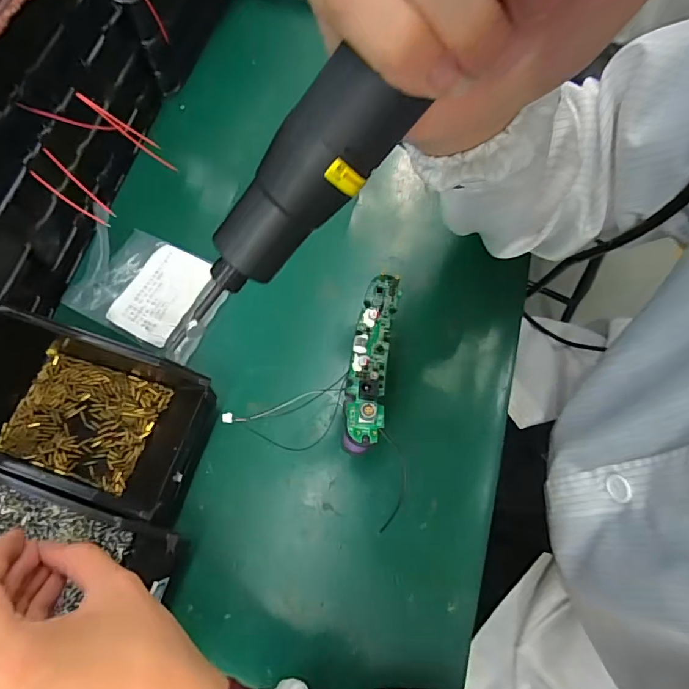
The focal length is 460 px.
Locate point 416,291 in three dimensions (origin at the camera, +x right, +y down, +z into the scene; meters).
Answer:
(0.064, -0.047, 0.425)

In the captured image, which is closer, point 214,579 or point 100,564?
point 100,564

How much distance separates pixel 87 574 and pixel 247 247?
7.82 inches

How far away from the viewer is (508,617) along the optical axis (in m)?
0.460

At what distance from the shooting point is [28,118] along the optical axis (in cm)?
34.1

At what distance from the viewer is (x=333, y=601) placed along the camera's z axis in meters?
0.315

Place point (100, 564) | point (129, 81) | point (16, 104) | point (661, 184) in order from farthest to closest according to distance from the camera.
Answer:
point (129, 81) > point (16, 104) > point (661, 184) > point (100, 564)

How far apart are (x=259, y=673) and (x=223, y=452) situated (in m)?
0.153

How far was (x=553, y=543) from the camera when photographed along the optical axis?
1.276 feet

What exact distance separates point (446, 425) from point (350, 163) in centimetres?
27.8

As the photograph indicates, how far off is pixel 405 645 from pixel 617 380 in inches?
9.24

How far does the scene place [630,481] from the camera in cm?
33.0

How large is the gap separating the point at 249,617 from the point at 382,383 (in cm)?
19.1

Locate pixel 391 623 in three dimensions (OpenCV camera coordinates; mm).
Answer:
(32, 191, 306)

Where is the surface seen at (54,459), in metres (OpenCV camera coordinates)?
(-0.229, 0.091, 0.340)

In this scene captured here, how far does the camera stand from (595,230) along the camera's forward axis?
0.341 m

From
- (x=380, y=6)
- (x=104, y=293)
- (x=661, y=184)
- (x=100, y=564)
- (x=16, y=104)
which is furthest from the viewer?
(x=104, y=293)

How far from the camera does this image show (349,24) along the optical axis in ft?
0.405

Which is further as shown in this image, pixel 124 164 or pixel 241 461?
pixel 124 164

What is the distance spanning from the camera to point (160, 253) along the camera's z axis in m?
0.411

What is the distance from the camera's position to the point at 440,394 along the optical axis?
1.311 feet

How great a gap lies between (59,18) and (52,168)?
0.368ft

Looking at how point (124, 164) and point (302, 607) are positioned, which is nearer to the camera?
point (302, 607)
